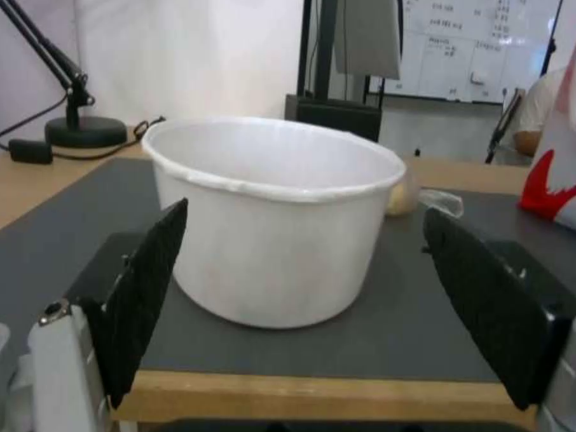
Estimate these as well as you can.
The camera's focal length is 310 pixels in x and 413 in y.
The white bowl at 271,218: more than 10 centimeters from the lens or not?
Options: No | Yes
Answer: Yes
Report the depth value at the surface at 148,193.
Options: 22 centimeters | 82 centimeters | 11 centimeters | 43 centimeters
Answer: 43 centimeters
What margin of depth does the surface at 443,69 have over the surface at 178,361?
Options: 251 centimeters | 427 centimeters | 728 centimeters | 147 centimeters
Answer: 251 centimeters
